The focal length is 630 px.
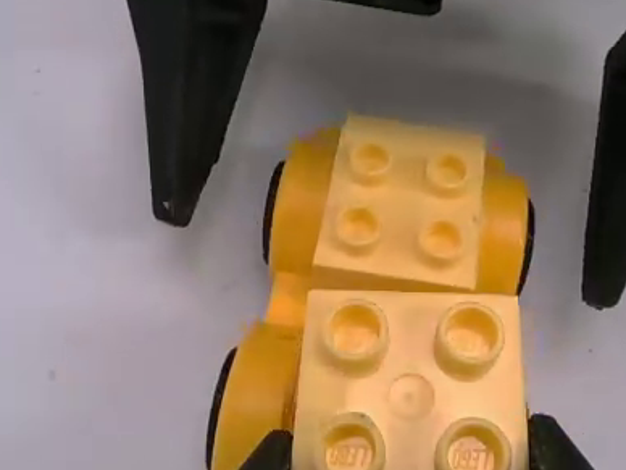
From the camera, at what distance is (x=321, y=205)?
136 mm

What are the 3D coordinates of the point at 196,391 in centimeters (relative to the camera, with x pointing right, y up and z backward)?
(-2.7, -3.7, -15.1)

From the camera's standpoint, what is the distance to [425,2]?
16.8 cm

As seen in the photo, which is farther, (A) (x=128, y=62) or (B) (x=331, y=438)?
(A) (x=128, y=62)

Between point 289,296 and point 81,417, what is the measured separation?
0.057 metres

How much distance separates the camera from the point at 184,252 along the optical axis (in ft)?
0.554

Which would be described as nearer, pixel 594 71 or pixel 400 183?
pixel 400 183

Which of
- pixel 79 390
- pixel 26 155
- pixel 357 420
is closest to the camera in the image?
pixel 357 420

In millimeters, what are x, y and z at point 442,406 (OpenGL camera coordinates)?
(18, -24, -87)

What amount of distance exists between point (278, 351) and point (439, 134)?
0.058m

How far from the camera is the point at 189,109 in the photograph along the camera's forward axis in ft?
0.452

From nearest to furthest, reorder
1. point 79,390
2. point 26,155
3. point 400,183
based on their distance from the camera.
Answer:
point 400,183, point 79,390, point 26,155

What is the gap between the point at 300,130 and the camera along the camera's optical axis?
18.7cm

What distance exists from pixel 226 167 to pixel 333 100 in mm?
39

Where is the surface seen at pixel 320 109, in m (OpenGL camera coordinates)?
(0.003, 0.038, -0.190)

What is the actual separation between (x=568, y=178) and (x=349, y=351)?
0.115m

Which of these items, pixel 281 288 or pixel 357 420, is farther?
pixel 281 288

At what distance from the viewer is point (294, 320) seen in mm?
132

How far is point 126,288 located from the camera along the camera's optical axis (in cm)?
16.4

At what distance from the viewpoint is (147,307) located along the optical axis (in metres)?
0.162

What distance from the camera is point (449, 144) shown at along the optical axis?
0.439 feet

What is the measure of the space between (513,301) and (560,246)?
0.082 m

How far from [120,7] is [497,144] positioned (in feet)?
0.424
